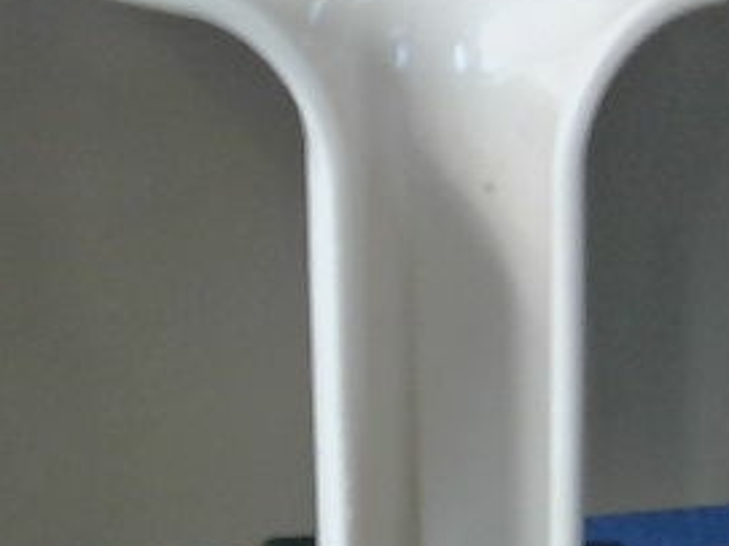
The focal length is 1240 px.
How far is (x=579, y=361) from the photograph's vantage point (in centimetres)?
14.9

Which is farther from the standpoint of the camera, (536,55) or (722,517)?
(722,517)

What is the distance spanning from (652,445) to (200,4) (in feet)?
0.370

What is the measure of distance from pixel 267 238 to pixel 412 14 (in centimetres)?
5.7

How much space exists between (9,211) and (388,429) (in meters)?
0.080

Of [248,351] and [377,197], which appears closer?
[377,197]

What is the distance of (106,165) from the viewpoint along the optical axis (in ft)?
0.639

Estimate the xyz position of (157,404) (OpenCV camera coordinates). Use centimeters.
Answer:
(-3.4, 2.2, 20.4)

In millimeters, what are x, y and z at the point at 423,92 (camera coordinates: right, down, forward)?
(7, -22, 152)

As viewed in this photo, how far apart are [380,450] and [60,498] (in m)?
0.080

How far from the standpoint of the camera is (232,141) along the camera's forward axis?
195mm

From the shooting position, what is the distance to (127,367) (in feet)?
0.665

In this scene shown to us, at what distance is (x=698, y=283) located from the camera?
0.679 feet

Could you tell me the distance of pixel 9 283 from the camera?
0.199 m

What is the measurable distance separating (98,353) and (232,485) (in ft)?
0.104

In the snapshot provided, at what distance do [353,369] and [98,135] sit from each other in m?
0.069

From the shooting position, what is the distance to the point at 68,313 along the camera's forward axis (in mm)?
200

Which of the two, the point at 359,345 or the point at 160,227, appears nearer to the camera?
the point at 359,345

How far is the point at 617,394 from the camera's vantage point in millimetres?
210

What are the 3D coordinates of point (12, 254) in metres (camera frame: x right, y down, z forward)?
(-0.056, -0.003, 0.198)

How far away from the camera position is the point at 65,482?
0.678ft
